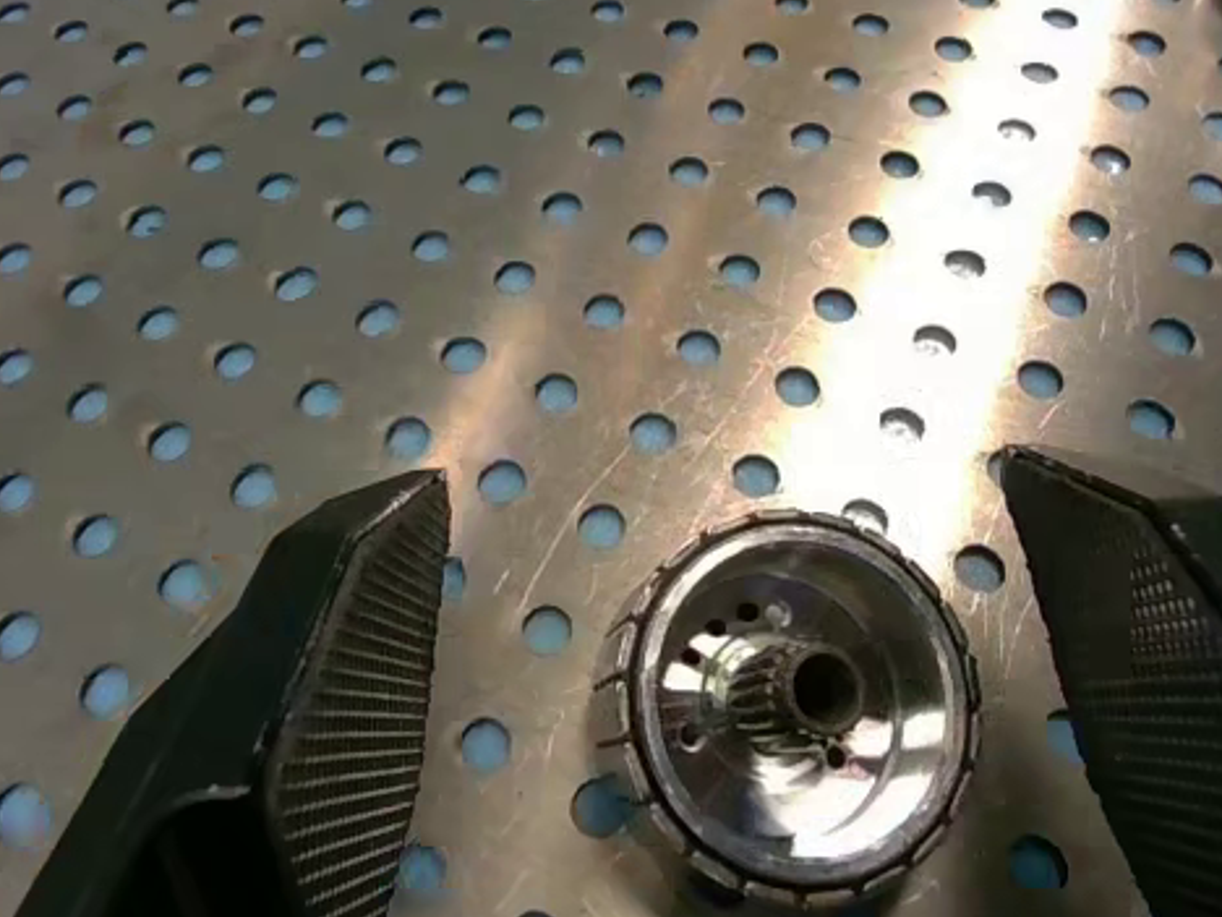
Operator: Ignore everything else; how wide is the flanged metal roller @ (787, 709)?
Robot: 1.4 in.
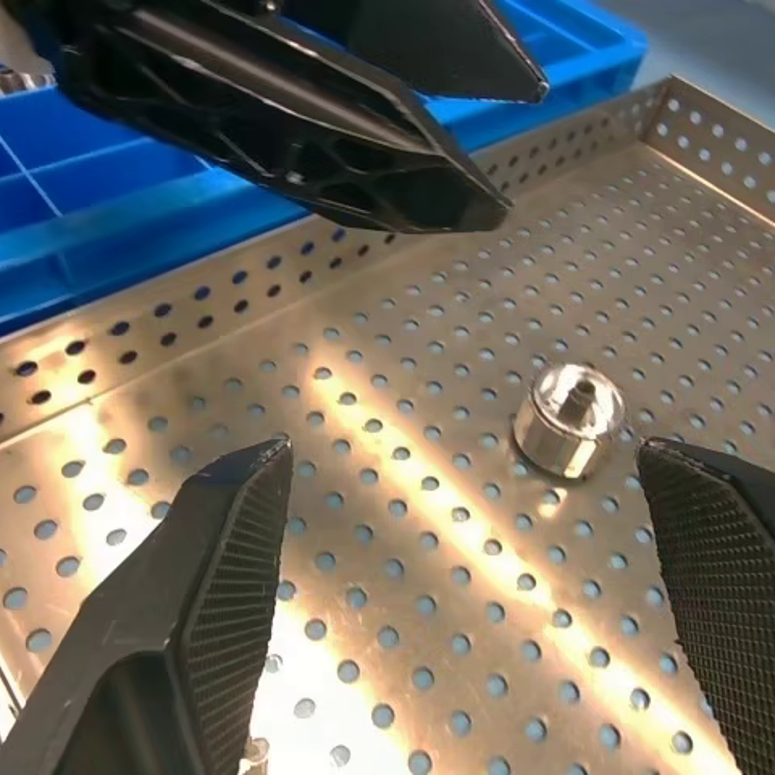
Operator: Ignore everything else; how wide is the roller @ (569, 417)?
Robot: 1.3 in.
